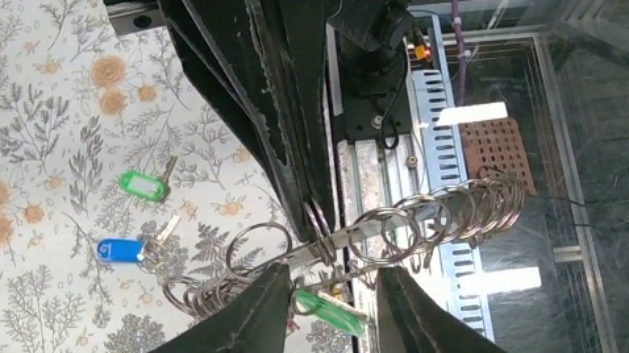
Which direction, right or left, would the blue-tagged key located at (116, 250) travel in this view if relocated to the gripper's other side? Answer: Right
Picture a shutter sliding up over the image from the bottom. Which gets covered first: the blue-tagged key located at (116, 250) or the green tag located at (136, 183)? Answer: The blue-tagged key
